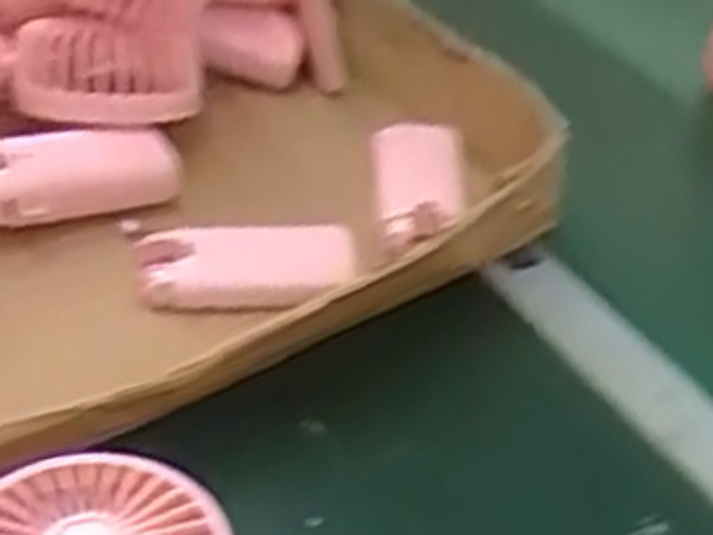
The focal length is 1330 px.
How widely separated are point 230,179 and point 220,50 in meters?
0.077

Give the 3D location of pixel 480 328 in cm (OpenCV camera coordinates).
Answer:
(5.3, 2.7, 56.9)

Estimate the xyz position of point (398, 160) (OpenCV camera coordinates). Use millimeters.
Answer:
(22, -54, 682)

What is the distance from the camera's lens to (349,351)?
1.880 ft

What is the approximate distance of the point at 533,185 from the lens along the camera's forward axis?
58.9cm

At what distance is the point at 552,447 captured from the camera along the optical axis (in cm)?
50.8

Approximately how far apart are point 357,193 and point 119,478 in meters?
0.279

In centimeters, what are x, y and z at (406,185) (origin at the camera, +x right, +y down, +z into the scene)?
(2.6, -4.2, 68.7)

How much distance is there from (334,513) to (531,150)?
0.676ft

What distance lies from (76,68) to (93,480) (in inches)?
10.18

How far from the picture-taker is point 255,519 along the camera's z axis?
0.497 metres

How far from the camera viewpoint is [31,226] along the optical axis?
0.585 m

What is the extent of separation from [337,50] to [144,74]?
12.3cm

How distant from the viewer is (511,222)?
1.939 ft

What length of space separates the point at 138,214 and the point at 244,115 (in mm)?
90

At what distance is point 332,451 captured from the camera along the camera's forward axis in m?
0.522

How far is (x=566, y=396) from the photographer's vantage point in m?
0.523

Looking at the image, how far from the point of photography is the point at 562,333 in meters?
0.577
